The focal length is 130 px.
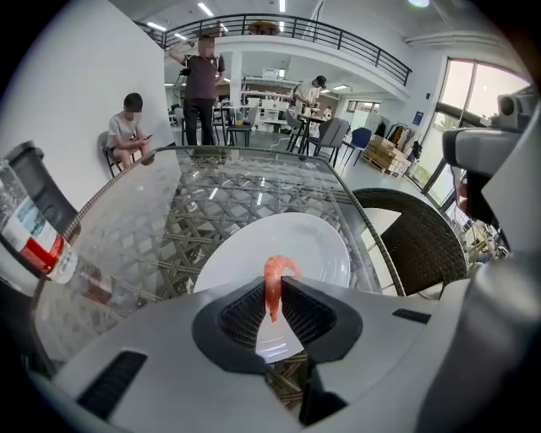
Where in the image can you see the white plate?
[287,249]

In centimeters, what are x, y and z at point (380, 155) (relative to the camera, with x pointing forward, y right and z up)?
(257.1, 290.4, 160.5)

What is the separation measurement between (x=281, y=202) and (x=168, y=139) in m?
3.000

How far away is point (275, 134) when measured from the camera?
127.92 inches

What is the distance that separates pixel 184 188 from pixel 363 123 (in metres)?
6.273

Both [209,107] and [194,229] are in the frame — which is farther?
[209,107]

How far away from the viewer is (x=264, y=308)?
98 mm

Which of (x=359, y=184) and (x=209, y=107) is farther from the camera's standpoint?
(x=359, y=184)

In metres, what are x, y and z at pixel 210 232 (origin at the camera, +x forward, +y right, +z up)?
(0.169, -0.085, -0.024)

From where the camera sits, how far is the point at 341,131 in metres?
1.302

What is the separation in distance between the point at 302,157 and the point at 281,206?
24.2cm

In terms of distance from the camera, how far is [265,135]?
306.4 centimetres

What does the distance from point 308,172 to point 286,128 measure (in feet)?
12.756

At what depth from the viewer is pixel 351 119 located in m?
4.122

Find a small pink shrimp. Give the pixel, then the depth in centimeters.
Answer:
(275, 283), 9.9 centimeters

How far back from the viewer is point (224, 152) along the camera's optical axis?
0.352 metres

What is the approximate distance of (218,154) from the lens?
340 millimetres

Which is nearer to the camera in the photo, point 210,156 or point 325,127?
point 210,156

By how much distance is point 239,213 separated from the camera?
7.88 inches
